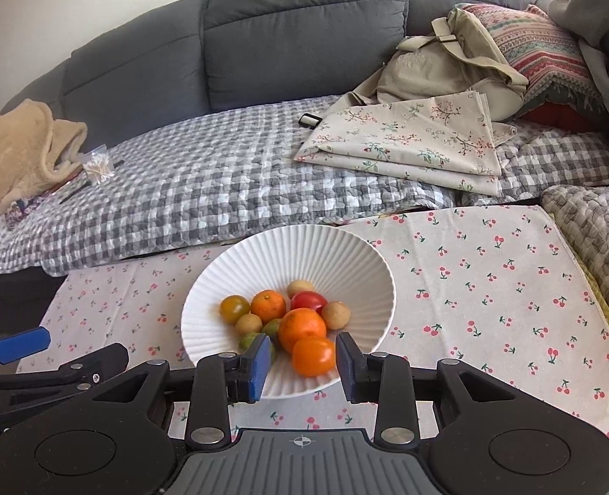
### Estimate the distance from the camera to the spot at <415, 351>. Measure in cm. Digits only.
28.0

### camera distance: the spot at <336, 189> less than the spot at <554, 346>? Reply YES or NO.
NO

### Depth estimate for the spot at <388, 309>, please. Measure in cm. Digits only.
27.5

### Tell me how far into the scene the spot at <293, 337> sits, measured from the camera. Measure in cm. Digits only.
26.5

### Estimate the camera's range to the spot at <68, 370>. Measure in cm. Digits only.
12.2

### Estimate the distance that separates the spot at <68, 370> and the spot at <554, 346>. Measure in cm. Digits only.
38.3

